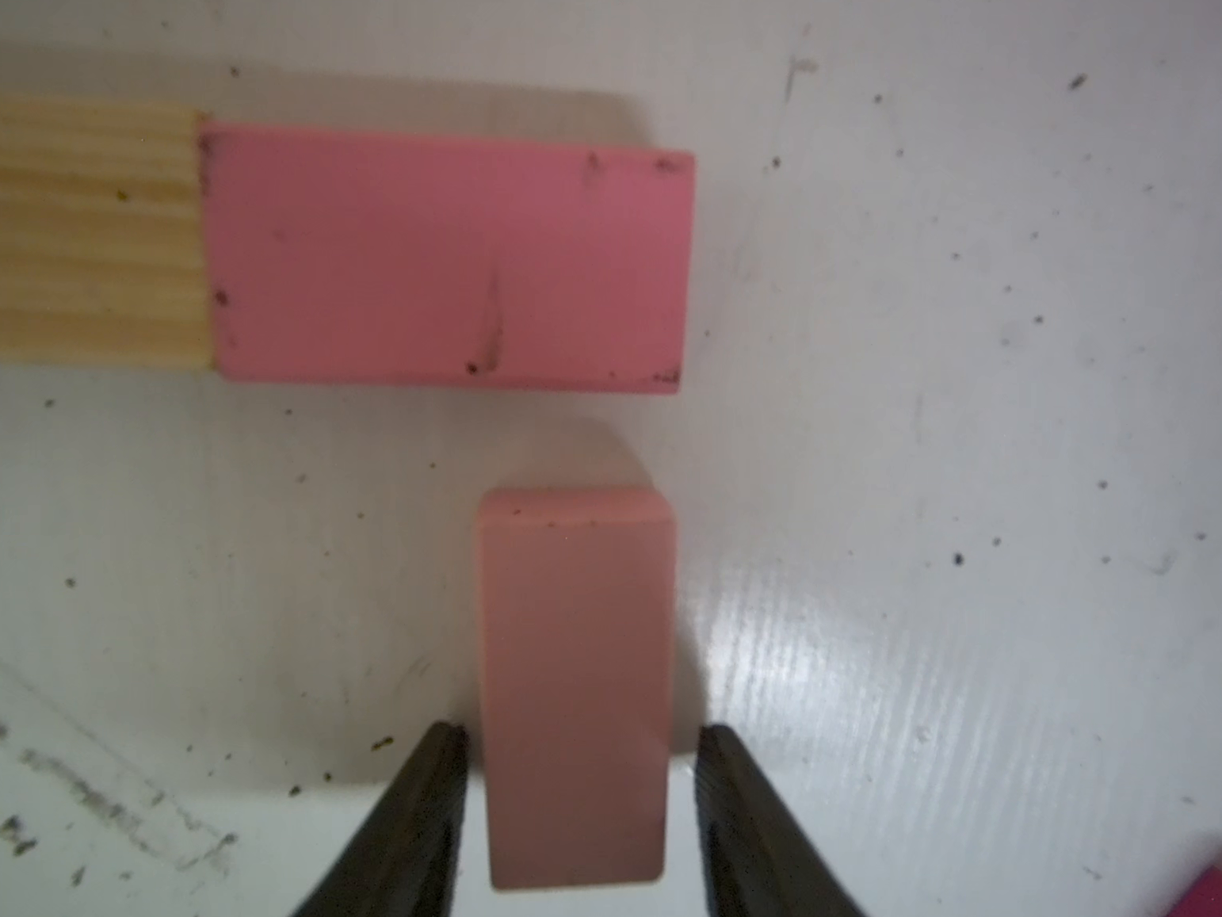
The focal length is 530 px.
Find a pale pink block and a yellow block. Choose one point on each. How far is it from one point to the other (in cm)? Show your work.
Pale pink block: pixel (572, 549), depth ~ 7.5 cm
Yellow block: pixel (12, 212), depth ~ 6.3 cm
Difference across the image ~ 7.7 cm
Depth difference = 7.5 - 6.3 = 1.2 cm
Straight-line distance = sqrt(difference across the image**2 + depth difference**2) = sqrt(7.7**2 + 1.2**2) = 7.8 cm
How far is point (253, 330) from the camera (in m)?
0.07
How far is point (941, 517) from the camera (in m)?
0.09
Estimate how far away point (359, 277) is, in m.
0.07
